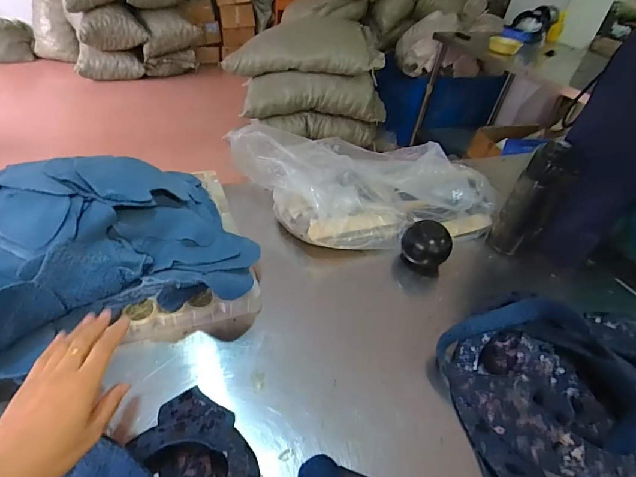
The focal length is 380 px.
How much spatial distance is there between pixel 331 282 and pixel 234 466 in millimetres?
379

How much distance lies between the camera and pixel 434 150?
33.41 inches

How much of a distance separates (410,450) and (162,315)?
34.3 centimetres

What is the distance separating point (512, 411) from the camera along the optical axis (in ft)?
1.475

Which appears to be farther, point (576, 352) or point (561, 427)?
point (576, 352)

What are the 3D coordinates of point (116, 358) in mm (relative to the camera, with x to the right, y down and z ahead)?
(-254, 150, 459)

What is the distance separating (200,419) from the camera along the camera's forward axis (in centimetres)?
38.6

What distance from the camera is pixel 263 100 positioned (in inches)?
97.40

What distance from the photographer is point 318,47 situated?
2484 millimetres

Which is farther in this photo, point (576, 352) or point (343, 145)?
point (343, 145)

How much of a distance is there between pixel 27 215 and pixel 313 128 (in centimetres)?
238.1

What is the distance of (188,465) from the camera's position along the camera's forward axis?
371 mm

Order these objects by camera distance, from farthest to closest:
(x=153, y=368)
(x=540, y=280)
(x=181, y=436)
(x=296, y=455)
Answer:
(x=540, y=280), (x=153, y=368), (x=296, y=455), (x=181, y=436)

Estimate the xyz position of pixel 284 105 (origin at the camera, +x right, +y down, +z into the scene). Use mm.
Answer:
(-233, -901, 2538)

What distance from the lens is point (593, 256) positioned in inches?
30.29

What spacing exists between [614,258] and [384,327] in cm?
47.1

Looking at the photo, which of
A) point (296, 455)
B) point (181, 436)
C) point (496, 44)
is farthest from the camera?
point (496, 44)

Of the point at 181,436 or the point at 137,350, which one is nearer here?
the point at 181,436

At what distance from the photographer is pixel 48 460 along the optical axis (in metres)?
0.275

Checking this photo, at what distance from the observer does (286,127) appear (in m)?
2.674

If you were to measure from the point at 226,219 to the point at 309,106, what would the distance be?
6.953 ft

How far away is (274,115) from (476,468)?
246.7 cm

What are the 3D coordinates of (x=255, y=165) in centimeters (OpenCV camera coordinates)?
(-12.1, -14.0, 71.7)
